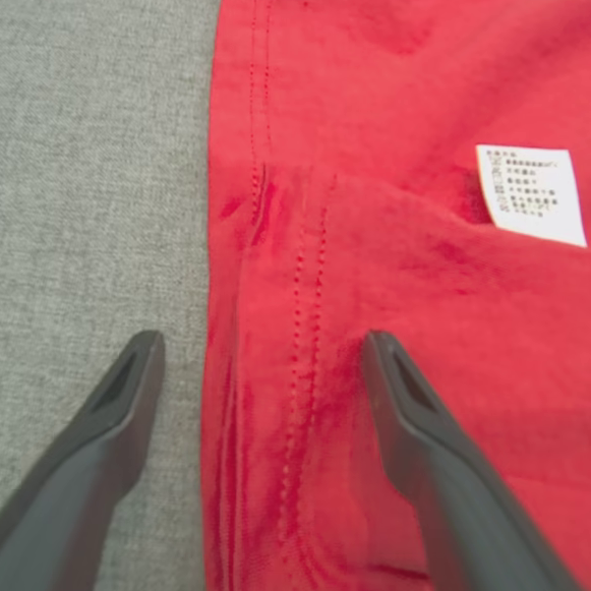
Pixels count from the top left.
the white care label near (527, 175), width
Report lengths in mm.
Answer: roughly 26 millimeters
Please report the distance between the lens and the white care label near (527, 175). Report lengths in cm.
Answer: Estimated at 13.4 centimeters.
